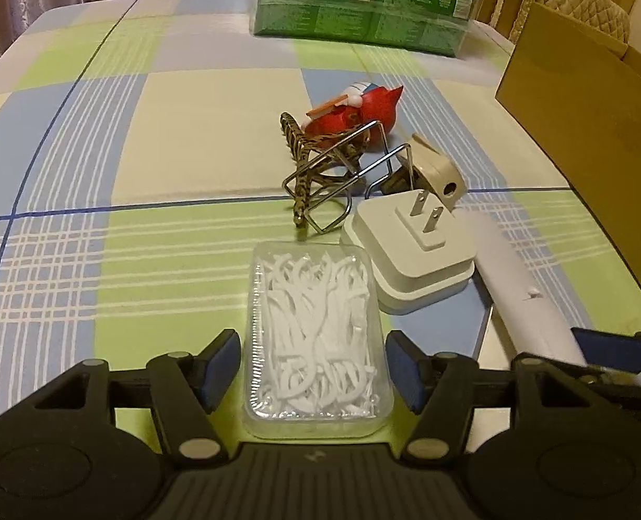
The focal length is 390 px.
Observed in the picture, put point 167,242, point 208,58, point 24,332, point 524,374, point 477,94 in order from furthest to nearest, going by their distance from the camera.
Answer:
point 477,94 > point 208,58 > point 167,242 > point 24,332 > point 524,374

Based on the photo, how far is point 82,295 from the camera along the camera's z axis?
174mm

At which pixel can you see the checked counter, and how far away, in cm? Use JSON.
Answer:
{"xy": [63, 236], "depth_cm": 19.3}

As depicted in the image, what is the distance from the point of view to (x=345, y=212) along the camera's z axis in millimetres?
234

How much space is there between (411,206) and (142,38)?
36.2 cm

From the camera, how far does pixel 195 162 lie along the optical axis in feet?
0.804

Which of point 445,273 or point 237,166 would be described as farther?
point 237,166

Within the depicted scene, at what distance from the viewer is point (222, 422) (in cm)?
14.7

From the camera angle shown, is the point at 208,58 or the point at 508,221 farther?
the point at 208,58

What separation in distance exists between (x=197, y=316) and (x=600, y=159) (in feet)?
1.116

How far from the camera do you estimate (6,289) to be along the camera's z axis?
164 mm

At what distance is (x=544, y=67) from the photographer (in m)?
0.309

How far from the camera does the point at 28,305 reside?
163mm

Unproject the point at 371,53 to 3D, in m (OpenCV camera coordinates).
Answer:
(0.060, -0.236, 0.400)

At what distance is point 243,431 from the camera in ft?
0.480

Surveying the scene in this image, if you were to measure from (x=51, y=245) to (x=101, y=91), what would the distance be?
173 mm

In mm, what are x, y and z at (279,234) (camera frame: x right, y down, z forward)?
(-23, -14, 221)

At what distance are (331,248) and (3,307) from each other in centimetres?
17.9

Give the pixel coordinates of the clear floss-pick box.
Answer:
[316,335]
